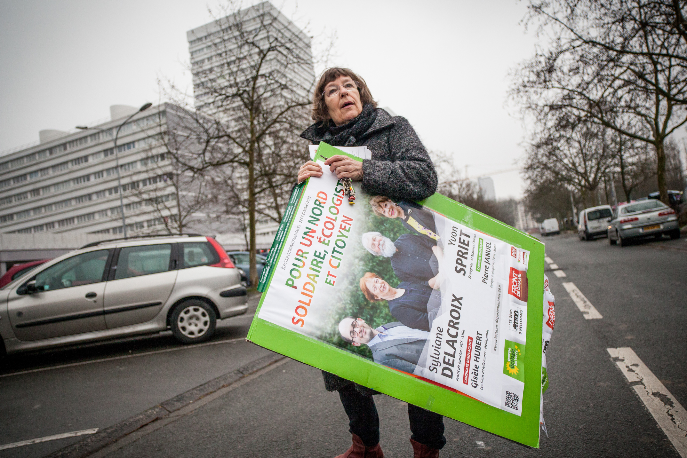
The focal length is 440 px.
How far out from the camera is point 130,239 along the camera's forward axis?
697cm

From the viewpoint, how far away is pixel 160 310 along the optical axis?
21.5 feet

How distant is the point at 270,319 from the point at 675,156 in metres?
64.6

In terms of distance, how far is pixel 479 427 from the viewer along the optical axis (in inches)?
62.8

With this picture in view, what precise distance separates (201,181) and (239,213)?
15.7 ft

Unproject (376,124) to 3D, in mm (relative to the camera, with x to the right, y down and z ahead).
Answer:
(157, -502, 2142)

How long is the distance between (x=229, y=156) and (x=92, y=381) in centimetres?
1373

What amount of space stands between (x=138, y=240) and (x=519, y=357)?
21.3 feet

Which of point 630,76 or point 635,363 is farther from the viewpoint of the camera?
point 630,76

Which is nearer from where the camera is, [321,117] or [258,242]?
[321,117]

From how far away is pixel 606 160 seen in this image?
4219cm

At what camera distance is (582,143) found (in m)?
41.9

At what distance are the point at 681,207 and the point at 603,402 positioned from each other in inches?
953

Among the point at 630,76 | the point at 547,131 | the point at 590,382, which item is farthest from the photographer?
the point at 547,131

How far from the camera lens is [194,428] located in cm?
330

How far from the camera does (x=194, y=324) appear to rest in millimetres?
6685

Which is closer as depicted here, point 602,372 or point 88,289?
point 602,372

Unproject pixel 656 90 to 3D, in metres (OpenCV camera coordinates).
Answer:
(12.17, -5.41, 17.38)

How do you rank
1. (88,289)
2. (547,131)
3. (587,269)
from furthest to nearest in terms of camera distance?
(547,131), (587,269), (88,289)

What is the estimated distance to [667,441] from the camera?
90.6 inches

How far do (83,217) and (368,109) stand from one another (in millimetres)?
88888

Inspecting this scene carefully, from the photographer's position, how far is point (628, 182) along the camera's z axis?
54.5m

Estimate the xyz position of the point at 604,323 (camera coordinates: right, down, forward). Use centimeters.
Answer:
(301, 110, 511)
